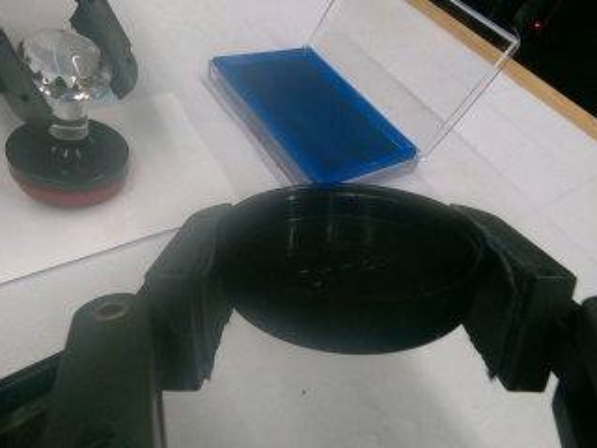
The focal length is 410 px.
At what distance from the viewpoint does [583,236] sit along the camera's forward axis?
27.2 centimetres

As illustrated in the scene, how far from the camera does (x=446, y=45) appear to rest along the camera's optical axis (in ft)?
0.855

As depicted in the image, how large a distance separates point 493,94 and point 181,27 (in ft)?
0.944

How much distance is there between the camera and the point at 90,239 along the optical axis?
18.8 centimetres

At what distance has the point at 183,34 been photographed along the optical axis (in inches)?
12.71

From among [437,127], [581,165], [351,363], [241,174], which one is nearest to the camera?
[351,363]

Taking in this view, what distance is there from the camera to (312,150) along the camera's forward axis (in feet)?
0.794

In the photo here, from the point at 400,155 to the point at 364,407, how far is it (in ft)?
0.507

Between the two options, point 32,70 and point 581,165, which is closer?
point 32,70

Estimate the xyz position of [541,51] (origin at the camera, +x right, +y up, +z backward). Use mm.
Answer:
(997, 706, -1624)

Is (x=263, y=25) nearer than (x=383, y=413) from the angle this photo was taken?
No

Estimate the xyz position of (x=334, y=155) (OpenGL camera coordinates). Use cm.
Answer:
(2.2, 4.1, -24.4)

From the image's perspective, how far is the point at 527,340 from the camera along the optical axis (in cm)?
7.0

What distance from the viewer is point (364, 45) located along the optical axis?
0.306 metres

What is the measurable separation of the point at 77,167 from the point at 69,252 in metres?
0.038

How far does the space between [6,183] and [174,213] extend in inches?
3.17

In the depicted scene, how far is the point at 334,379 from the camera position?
0.559 ft
